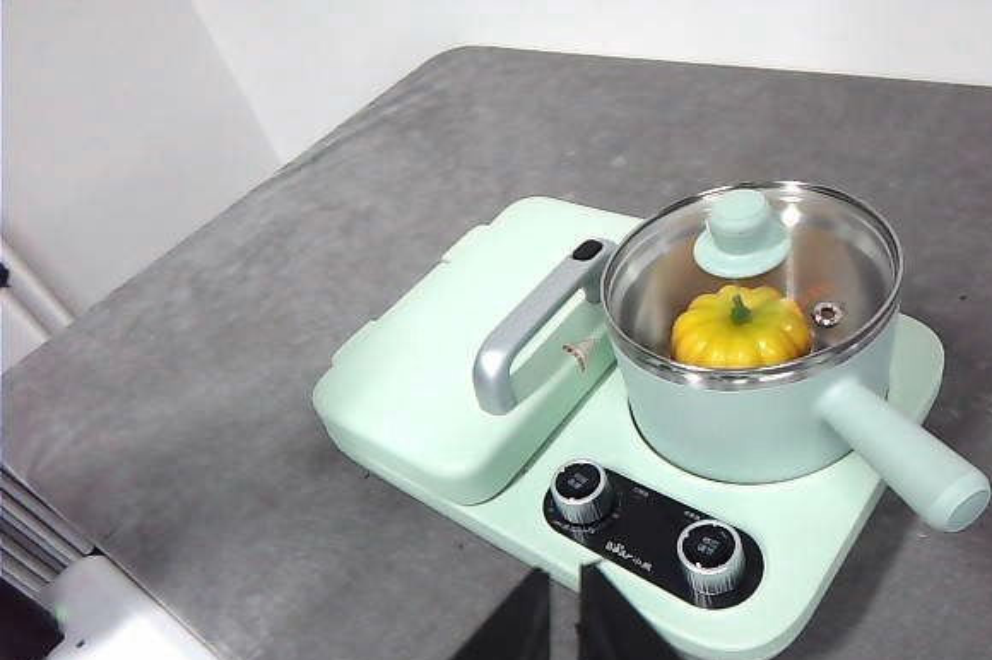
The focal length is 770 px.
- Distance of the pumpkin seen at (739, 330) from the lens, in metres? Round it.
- 0.44 m
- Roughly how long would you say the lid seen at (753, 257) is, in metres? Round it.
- 0.15 m
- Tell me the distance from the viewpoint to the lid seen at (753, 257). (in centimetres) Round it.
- 40 cm
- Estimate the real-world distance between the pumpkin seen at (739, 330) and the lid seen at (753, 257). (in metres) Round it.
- 0.06 m
